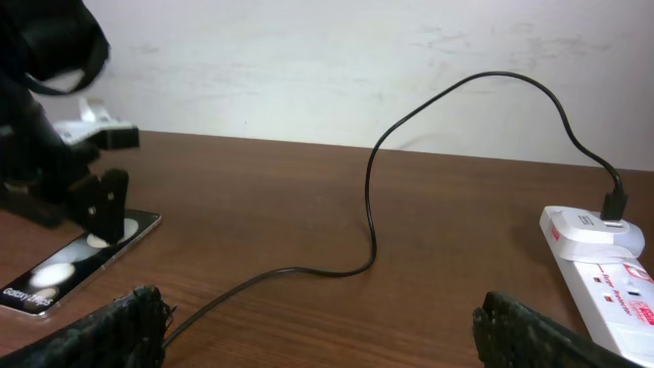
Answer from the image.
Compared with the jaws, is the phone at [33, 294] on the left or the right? left
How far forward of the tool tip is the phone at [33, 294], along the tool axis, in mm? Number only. 170
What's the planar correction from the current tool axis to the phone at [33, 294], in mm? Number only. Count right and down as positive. (-283, 160)
